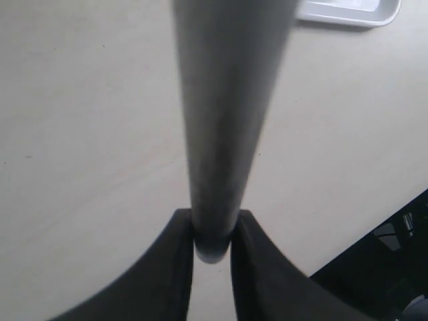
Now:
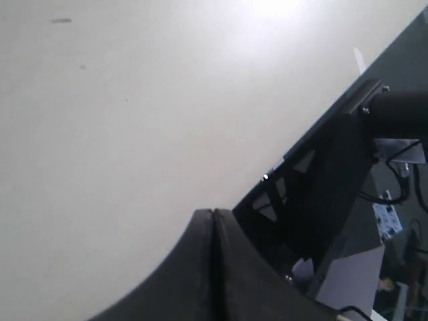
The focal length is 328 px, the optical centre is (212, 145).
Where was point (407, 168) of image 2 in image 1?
out of view
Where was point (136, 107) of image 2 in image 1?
[267, 159]
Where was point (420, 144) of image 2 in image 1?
out of view
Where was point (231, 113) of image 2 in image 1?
[355, 161]
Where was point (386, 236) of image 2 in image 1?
out of view
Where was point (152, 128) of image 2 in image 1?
[279, 176]
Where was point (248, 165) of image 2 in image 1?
[369, 210]
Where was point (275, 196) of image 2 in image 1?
[402, 229]
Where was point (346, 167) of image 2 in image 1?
out of view
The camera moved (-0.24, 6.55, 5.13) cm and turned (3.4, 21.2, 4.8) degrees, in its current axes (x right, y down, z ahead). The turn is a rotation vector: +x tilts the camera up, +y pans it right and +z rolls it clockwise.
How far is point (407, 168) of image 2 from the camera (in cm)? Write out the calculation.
In image 1: out of view, so can't triangulate
Depth by eye ≈ 49.5 cm
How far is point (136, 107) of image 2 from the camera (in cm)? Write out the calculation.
In image 1: (267, 159)
Lens distortion: small
Without the rotation = (267, 159) rotated by (-3.4, -21.2, -4.8) degrees = (146, 179)
Shift in y = 179 - 107 = 72 px
Pixels from centre = 179 - 145 = 34 px
Depth = (focal length · move down - pixels from centre · move ahead) / shift = (328 · 6.55 - 34 · 5.13) / 72 = (2148.4 - 174.42) / 72 = 1973.98 / 72 = 27.4 cm
